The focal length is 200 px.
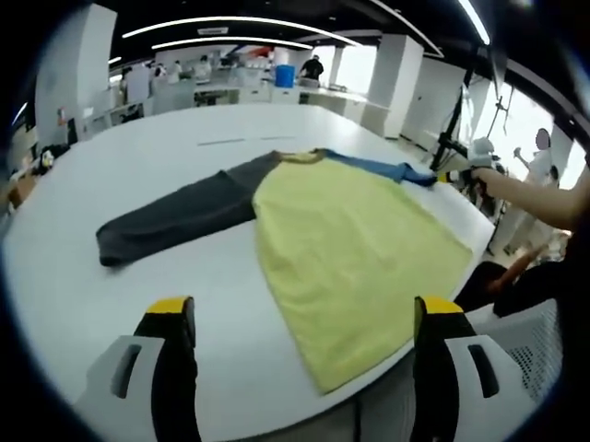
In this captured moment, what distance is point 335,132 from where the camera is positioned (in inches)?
26.58

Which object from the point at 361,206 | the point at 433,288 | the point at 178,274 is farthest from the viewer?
the point at 361,206

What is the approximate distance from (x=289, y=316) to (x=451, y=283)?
0.24 metres

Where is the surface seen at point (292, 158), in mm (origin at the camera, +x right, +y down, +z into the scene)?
(-22, -127, 421)

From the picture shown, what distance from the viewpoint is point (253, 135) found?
516 millimetres

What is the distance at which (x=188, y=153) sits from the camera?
1.287 feet

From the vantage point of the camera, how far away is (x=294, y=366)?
0.13 meters

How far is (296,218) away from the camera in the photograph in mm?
276

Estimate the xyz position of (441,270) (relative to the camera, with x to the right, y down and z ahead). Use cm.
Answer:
(21.4, 8.3, 24.0)

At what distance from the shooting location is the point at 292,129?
2.012 ft

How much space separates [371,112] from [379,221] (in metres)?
4.48

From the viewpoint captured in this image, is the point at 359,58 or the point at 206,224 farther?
the point at 359,58

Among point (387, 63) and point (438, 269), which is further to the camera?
point (387, 63)

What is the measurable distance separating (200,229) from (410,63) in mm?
5060

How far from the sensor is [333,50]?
4379 mm

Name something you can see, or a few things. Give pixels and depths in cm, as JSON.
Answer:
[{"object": "desk", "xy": [184, 128], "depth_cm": 53.4}, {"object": "garment", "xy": [356, 244], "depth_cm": 25.7}]

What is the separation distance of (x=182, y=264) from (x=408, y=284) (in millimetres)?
277

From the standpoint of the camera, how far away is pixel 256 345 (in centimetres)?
14.4
